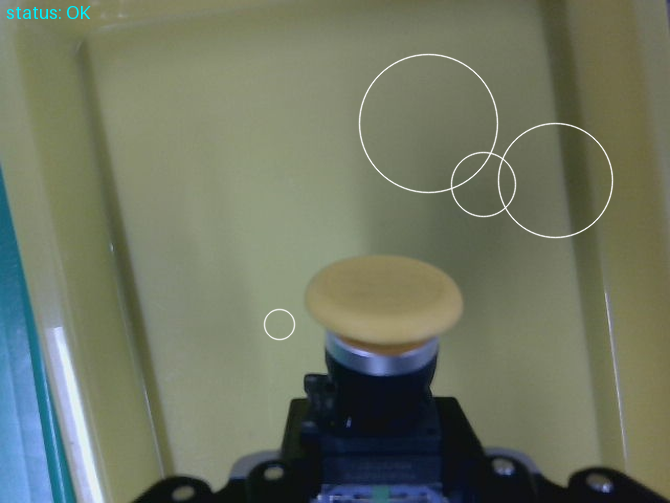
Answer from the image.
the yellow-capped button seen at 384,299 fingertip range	5.2cm
